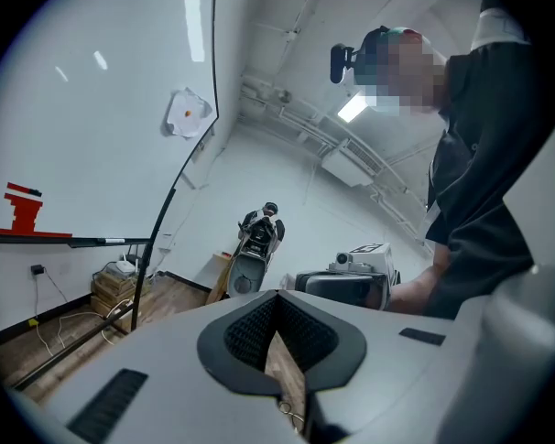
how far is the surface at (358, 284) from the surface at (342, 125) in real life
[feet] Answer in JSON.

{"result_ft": 8}

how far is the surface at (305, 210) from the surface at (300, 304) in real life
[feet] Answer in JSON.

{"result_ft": 8}

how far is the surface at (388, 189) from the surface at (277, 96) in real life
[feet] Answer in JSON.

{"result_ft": 10}

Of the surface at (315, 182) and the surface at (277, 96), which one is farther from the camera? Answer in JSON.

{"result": "surface at (315, 182)"}

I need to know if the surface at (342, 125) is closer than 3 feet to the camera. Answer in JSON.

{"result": false}

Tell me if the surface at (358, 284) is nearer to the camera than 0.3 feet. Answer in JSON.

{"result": false}

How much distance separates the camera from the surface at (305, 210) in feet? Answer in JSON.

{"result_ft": 8}

